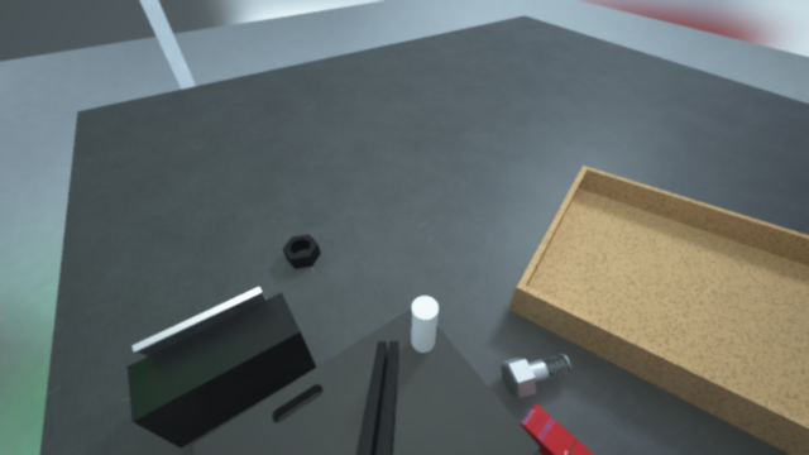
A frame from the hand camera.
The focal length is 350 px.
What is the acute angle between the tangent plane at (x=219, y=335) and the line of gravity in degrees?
90°
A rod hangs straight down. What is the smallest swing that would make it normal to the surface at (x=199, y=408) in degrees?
90°
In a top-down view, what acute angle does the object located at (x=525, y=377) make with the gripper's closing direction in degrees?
16°
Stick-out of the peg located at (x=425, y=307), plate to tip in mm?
46 mm
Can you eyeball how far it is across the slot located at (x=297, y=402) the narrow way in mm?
9 mm
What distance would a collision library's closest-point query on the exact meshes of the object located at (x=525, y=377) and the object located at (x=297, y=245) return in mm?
207 mm
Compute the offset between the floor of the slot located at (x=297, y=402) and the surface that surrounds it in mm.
13 mm
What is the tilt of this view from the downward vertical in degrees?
45°
